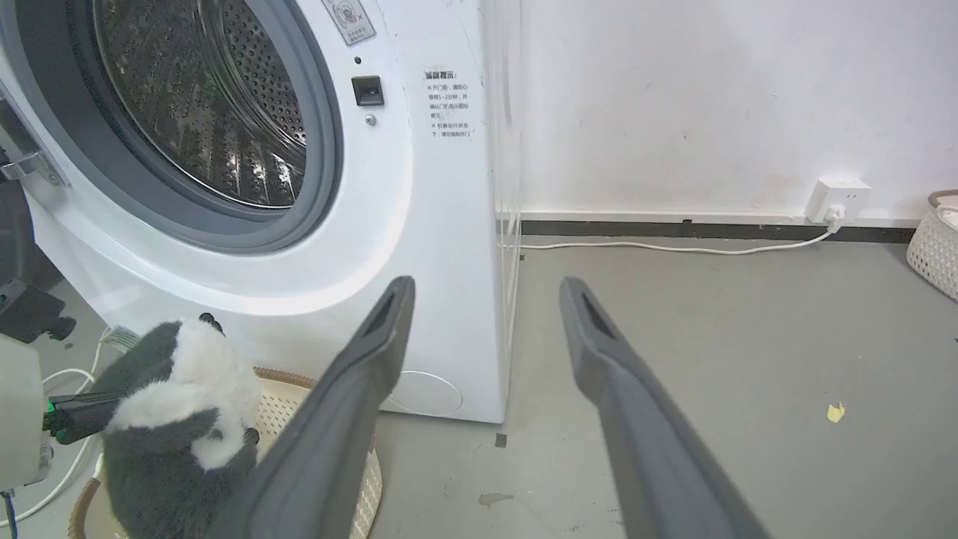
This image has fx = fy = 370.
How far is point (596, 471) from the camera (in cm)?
50.5
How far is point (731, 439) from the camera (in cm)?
51.9
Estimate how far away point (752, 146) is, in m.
0.734
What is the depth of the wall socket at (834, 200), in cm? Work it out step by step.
Real size ≈ 11.0 cm
Edge pixels: (812, 191), (859, 211)
Apparent size = √((859 - 812)² + (211 - 191)²) = 51 px
Depth = focal length × real size / apparent size = 370 × 11.0 / 51 = 79.8 cm
